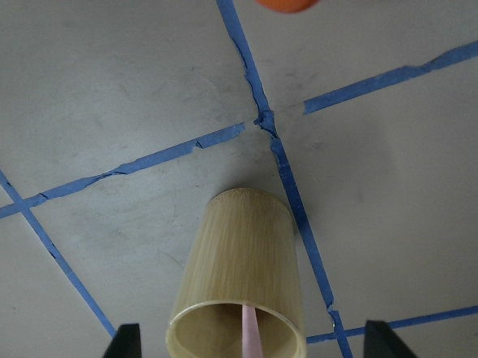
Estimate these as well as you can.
The remaining forward travel before the fingers are even with the bamboo cup located at [243, 259] is 7.6 centimetres.
